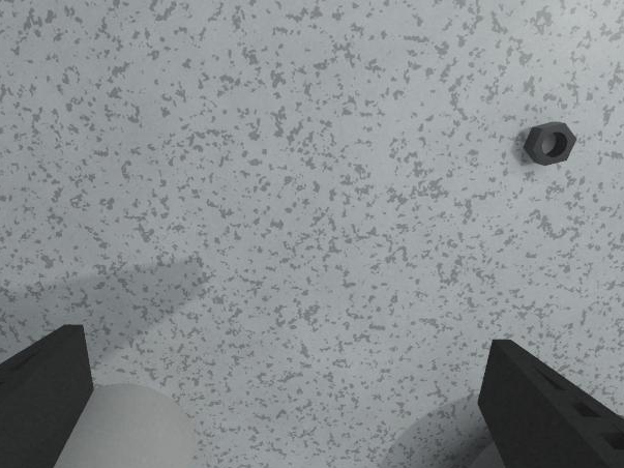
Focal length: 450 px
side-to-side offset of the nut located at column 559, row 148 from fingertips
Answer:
115 mm to the right
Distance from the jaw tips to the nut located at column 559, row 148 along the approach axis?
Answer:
Roughly 117 mm
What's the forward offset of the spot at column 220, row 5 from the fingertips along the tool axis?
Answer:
Roughly 119 mm
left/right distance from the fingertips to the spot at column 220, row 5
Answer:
28 mm to the left
